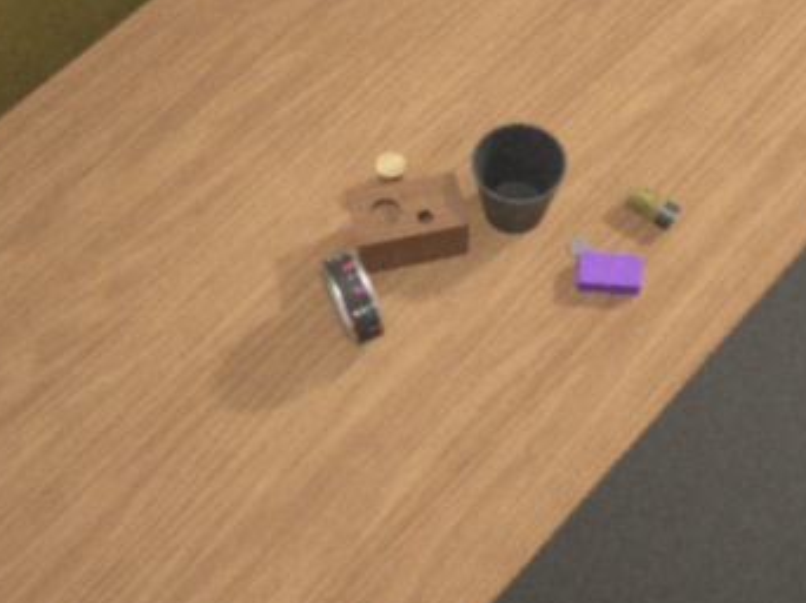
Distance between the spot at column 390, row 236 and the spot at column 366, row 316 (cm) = 9
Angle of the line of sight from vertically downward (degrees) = 27
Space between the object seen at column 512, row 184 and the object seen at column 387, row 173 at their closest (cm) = 8
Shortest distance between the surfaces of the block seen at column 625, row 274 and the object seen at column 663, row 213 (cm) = 4
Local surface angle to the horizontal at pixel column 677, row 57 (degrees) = 0
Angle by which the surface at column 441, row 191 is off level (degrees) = 0
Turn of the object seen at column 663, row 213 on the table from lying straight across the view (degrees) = 39
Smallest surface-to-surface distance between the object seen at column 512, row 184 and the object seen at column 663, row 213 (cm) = 7
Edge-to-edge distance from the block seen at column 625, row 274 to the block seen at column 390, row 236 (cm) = 11
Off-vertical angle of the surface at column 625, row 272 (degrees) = 89
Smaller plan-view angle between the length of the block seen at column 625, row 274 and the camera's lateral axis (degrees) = 7
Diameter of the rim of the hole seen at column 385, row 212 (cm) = 3
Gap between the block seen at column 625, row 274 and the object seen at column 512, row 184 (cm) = 5
